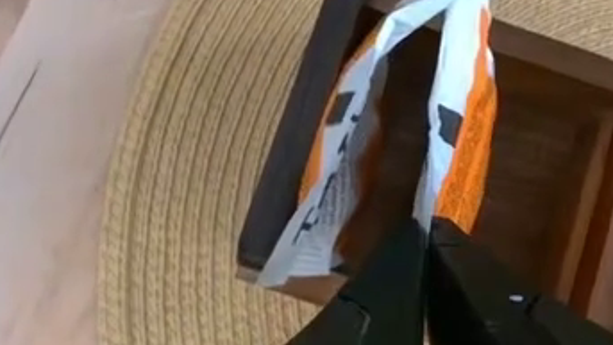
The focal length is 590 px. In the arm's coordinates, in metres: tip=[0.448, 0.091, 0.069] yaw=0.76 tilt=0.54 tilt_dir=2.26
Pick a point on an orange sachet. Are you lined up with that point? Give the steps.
Orange sachet: at (461, 118)
Going straight down, the gripper lands at: (402, 254)
Offset right in the image ≈ 0.006 m
Offset up in the image ≈ 0.027 m
Image right, in the arm's axes = (cos(yaw), sin(yaw)) = (cos(0.76), sin(0.76)) = (0.725, 0.689)
Image up, in the arm's axes = (-sin(yaw), cos(yaw)) = (-0.689, 0.725)
Move = offset right × image right + offset up × image up = 0.006 × (0.725, 0.689) + 0.027 × (-0.689, 0.725) = (-0.014, 0.024) m
Goal = tip + move = (0.448, 0.091) + (-0.014, 0.024) = (0.434, 0.115) m
Distance to move = √((-0.014)² + 0.024²) = 0.028 m
Lined up (within 0.02 m)? 0.028 ≥ 0.02, so no
